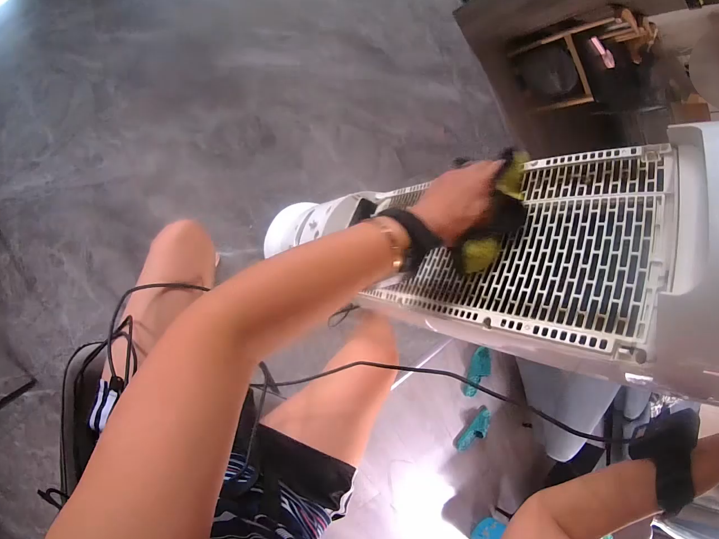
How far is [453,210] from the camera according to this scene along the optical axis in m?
0.317

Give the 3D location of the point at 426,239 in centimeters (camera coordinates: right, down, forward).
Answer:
(6.0, -2.8, 30.6)

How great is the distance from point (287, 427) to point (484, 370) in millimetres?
1084

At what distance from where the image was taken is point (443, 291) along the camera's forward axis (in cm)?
39.1

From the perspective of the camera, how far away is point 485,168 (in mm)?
331

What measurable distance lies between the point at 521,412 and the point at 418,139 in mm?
1348

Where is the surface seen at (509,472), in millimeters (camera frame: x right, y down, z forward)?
(778, 1089, 1468)

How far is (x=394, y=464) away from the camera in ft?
3.896

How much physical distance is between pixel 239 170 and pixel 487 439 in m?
1.505

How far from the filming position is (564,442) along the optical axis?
1224 millimetres

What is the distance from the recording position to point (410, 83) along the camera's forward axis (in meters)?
1.118

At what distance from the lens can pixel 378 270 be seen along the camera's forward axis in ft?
0.966

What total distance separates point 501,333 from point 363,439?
33.1cm

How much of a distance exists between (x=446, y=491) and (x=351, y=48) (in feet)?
6.176

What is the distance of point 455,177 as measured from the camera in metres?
0.340

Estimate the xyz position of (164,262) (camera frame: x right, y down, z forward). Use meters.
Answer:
(-0.286, -0.012, 0.443)

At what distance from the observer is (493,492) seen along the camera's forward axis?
1.436 meters

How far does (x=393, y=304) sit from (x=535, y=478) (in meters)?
1.891
